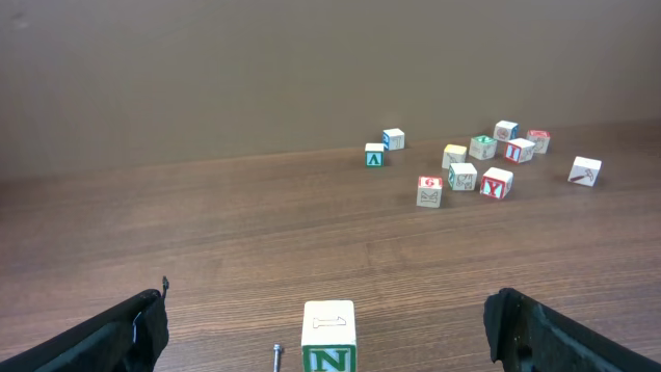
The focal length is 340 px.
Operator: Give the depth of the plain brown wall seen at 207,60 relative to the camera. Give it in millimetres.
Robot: Approximately 540 mm
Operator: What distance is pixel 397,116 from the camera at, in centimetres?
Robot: Approximately 62.2 cm
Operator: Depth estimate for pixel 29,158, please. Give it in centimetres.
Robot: Approximately 58.1 cm
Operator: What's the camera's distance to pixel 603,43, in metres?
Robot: Approximately 0.596 m
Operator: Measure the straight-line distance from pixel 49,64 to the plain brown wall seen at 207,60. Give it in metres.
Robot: Approximately 0.237 m
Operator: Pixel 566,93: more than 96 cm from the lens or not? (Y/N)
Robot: N
